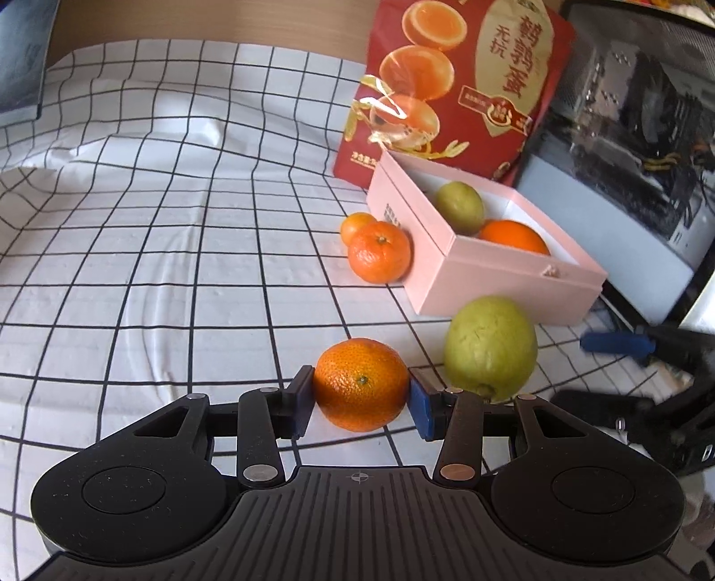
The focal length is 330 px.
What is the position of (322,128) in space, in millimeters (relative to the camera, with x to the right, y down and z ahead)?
(-49, -232, 423)

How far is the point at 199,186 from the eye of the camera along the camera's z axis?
1.035ft

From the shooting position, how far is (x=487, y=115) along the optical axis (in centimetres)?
35.4

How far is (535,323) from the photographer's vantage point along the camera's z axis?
27.7 cm

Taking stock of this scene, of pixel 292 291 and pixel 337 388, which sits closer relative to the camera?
pixel 337 388

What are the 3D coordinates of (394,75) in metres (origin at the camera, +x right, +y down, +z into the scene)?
(0.043, -0.263, 0.336)

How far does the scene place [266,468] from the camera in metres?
0.064

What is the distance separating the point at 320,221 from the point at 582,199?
0.341 metres

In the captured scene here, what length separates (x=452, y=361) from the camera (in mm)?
173

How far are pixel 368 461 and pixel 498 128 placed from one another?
1.335 ft

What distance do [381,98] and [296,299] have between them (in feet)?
0.937

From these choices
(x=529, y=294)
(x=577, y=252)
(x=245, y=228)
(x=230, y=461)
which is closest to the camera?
(x=230, y=461)

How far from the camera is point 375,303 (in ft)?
0.785

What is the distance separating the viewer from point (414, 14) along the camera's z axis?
11.29 inches

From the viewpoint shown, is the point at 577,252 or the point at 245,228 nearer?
the point at 245,228

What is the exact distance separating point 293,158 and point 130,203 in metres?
0.207

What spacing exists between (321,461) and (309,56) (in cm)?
44.9

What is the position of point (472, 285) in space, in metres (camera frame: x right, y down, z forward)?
(0.082, -0.007, 0.231)

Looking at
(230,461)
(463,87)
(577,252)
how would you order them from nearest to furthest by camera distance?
(230,461) → (577,252) → (463,87)

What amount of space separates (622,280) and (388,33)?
405mm

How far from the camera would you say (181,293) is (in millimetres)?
193

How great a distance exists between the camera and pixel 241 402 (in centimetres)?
9.1

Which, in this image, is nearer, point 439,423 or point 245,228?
point 439,423
